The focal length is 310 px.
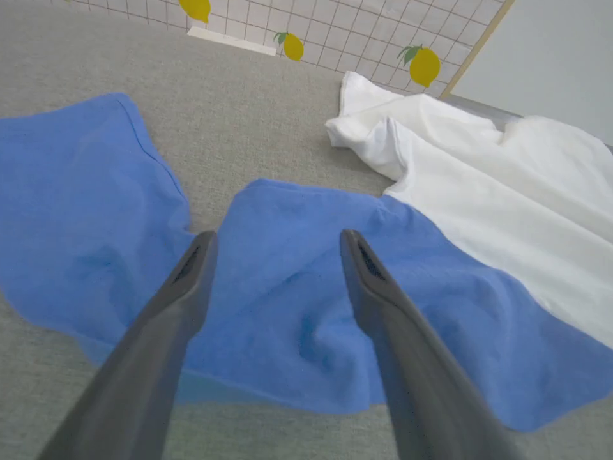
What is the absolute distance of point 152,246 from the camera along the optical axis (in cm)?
15.1

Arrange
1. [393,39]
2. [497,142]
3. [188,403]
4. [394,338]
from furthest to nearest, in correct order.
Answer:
1. [393,39]
2. [497,142]
3. [188,403]
4. [394,338]

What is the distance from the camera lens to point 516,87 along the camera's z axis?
106.0 cm

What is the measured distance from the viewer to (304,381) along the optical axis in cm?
14.1

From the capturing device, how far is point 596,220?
256 millimetres

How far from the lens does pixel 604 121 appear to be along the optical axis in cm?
114.6

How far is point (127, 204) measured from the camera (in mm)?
155

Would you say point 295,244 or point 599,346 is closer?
point 295,244

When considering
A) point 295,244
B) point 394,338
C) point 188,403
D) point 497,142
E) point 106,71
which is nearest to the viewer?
point 394,338

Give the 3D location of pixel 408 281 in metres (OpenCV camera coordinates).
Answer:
(0.055, 0.028, 0.179)

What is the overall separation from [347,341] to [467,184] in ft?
0.508

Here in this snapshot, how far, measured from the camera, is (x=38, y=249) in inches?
5.37

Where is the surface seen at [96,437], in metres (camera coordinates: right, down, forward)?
(-0.035, 0.035, 0.048)

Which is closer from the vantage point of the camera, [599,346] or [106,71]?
[599,346]

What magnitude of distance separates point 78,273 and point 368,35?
835 mm

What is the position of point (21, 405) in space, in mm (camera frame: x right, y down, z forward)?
(-113, 71, 109)

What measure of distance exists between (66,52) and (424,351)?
33.1cm

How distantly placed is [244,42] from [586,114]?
117.4cm

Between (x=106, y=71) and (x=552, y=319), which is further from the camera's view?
(x=106, y=71)

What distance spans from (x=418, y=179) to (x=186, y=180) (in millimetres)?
161

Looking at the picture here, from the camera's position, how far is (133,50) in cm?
26.0

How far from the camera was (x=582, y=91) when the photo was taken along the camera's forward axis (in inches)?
41.77

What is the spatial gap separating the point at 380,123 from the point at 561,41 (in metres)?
1.092
